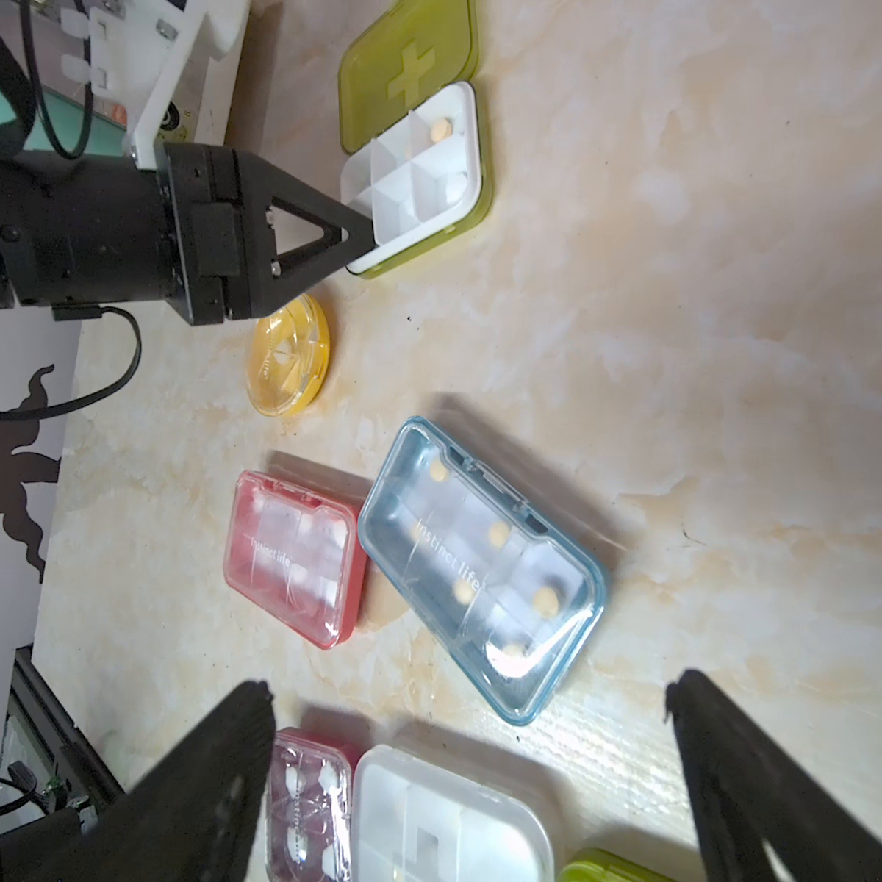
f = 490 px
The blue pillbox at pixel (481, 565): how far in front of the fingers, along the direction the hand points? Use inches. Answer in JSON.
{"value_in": 3.8}

